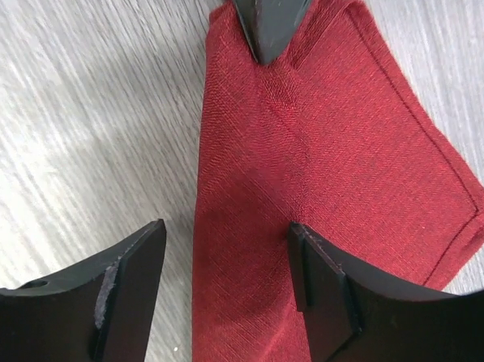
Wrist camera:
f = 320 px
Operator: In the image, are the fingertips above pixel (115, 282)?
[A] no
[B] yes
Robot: B
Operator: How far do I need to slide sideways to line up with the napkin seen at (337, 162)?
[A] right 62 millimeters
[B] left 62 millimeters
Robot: A
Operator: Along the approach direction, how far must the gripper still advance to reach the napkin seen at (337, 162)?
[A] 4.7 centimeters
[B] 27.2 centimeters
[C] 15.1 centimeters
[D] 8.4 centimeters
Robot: A
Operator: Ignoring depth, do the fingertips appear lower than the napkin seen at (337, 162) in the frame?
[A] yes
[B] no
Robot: A
